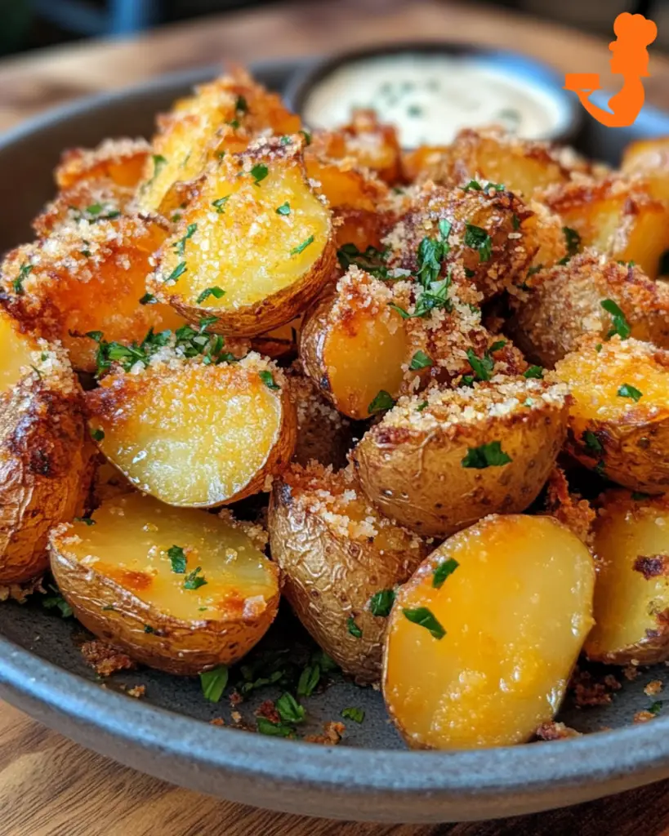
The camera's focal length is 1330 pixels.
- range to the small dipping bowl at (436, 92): 45.2 centimetres
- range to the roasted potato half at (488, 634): 21.4 centimetres
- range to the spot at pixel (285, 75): 44.6 centimetres
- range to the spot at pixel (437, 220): 24.7 centimetres
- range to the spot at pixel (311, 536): 22.7 centimetres
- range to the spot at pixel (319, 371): 23.1 centimetres
